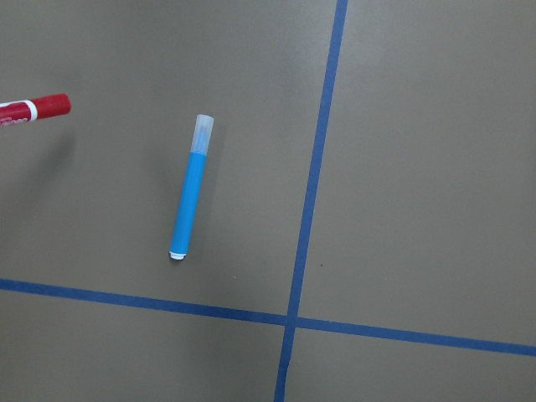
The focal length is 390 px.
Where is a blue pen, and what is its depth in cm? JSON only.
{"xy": [203, 123], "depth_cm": 35.1}
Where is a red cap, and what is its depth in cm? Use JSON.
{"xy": [54, 105], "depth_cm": 29.1}
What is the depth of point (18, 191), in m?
0.353
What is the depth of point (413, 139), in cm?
37.2
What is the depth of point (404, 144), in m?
0.371
